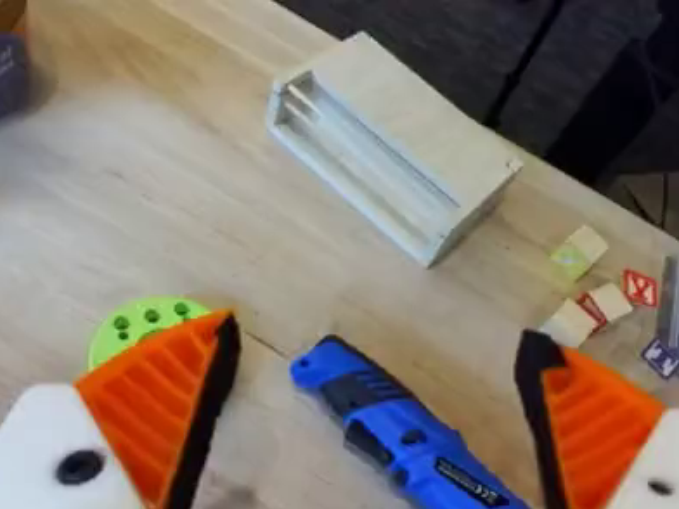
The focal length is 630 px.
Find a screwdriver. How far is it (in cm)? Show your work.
Position in the image: (418, 454)
Endpoints: (405, 498), (463, 438)
Size in pixels = √((463 − 405)² + (498 − 438)²) = 83 px
Real size ≈ 5.2 cm
Distance from the camera = focal length × real size / size in pixels = 630 × 5.2 / 83 = 39.5 cm
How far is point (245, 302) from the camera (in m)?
0.453
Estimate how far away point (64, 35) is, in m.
0.528
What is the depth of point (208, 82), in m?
0.545
